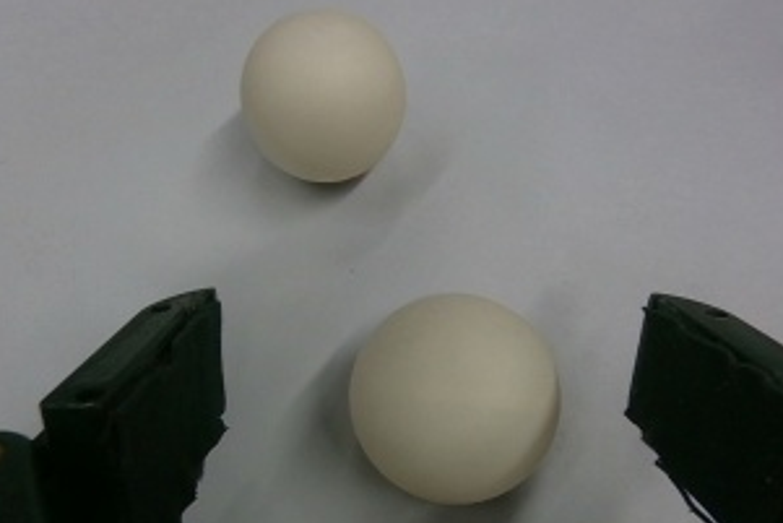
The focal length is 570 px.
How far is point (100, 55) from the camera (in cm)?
17.0
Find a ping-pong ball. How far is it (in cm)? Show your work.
Position in the image: (456, 391)
Endpoints: (349, 399), (557, 399)
Span in the image = 557 - 349 = 208 px
Actual span ≈ 3.7 cm
Distance from the camera = focal length × actual span / span in the image = 570 × 3.7 / 208 = 10.1 cm
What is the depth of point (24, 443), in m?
0.064
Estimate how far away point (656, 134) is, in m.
0.162
